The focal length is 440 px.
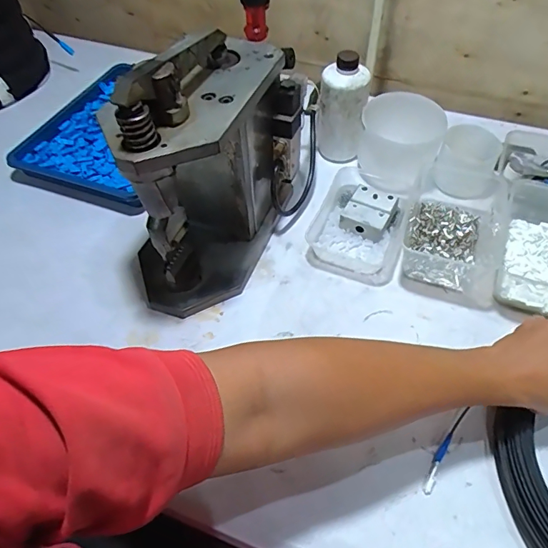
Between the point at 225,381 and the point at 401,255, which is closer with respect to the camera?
the point at 225,381

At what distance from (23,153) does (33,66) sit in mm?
186

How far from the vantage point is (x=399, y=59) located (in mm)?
866

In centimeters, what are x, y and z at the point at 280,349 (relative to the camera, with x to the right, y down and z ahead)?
(0.5, 5.7, 33.9)

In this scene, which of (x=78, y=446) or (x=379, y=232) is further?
(x=379, y=232)

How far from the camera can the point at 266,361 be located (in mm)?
327

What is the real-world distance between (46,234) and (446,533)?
61.7cm

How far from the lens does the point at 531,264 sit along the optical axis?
0.559 meters

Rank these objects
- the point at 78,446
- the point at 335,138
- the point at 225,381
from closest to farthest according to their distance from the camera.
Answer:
the point at 78,446 < the point at 225,381 < the point at 335,138

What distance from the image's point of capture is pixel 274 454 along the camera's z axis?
32.2 cm

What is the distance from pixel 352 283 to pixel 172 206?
0.254 metres

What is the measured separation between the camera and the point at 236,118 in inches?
16.83

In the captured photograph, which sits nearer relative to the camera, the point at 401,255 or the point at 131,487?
the point at 131,487

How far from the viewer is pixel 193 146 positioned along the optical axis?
407 mm

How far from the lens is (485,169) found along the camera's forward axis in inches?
25.24

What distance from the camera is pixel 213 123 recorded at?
41.9cm

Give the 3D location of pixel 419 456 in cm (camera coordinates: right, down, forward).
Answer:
(14.4, 18.2, 44.0)

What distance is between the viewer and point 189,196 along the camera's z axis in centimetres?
57.5

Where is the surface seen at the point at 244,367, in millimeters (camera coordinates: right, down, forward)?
(-21, 67, 321)

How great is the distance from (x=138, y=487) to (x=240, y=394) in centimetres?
8.4

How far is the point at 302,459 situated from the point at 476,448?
0.177 meters

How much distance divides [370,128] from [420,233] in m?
0.186

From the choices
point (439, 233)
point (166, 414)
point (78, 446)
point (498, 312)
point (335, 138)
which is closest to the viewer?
point (78, 446)
